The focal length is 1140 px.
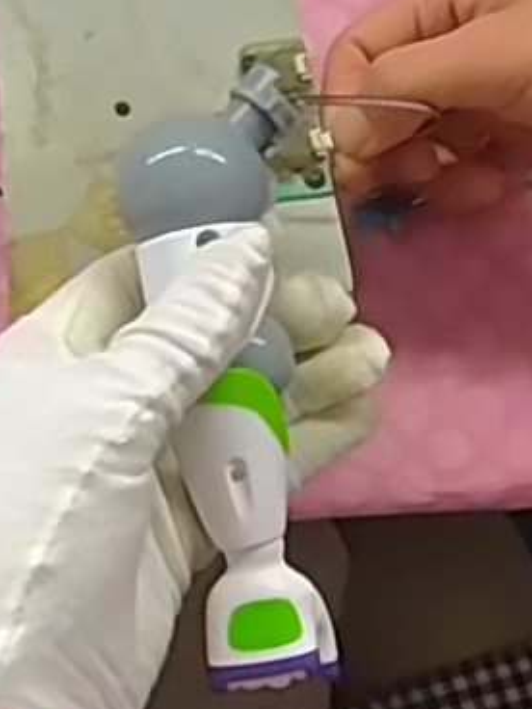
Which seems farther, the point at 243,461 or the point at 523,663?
the point at 523,663

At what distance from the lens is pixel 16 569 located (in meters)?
0.223

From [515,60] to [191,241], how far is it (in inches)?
3.83

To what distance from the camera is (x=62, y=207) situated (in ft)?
1.035

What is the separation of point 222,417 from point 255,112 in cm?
7.5

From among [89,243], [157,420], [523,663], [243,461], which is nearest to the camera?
[157,420]

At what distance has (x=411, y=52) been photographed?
298 millimetres

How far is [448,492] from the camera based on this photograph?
354 millimetres

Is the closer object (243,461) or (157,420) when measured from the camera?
(157,420)

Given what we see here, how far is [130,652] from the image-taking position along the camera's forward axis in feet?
0.809

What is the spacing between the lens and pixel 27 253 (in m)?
0.310

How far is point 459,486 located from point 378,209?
0.093 m

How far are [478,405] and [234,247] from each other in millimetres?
132

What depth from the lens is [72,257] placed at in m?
0.312

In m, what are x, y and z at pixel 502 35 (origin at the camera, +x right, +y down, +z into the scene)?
(0.061, -0.082, 0.289)

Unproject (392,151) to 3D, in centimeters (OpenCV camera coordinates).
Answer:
(3.6, -5.8, 32.0)

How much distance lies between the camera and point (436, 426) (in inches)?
14.01

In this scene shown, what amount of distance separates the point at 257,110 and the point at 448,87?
5.4 centimetres

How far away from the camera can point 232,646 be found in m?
0.273

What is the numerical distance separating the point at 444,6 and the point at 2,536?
0.625 ft

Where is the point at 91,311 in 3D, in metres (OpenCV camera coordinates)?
(-0.042, -0.011, 0.278)

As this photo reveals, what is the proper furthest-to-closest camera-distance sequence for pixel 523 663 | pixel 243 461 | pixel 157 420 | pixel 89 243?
pixel 523 663, pixel 89 243, pixel 243 461, pixel 157 420
